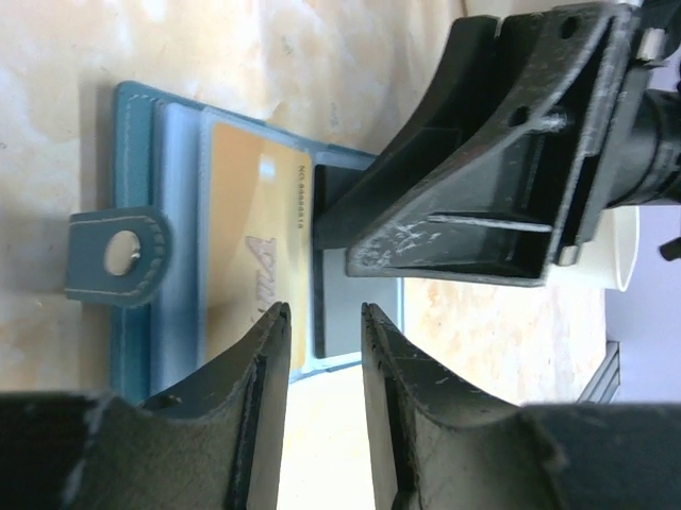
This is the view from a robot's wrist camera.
nearest pick (point x=512, y=40, point x=253, y=398) ... Point x=253, y=398.
point x=1, y=410 depth from viewpoint ... 3.2 cm.
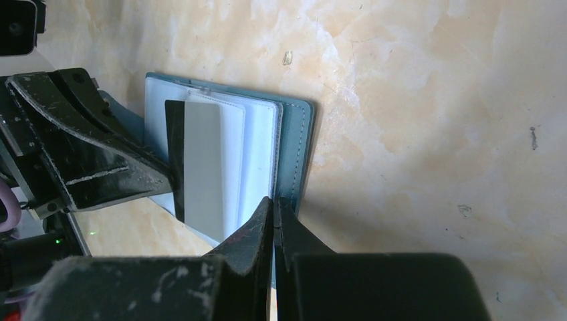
nearest pick (point x=234, y=150, point x=468, y=95) ... Point x=468, y=95.
point x=432, y=149 depth from viewpoint ... 10.8 cm.
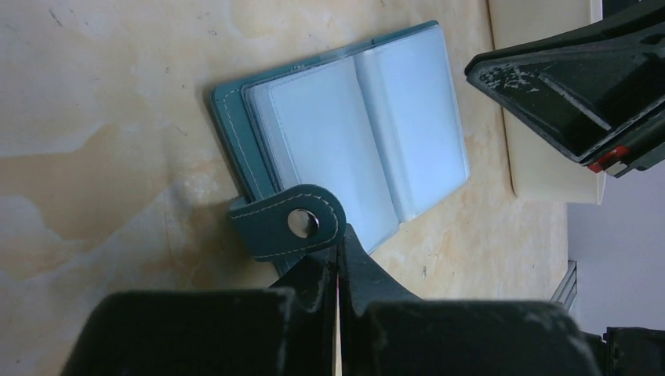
nearest pick (point x=169, y=268, point x=45, y=234) ... Point x=45, y=234.
point x=23, y=324 depth from viewpoint ... 8.3 cm.
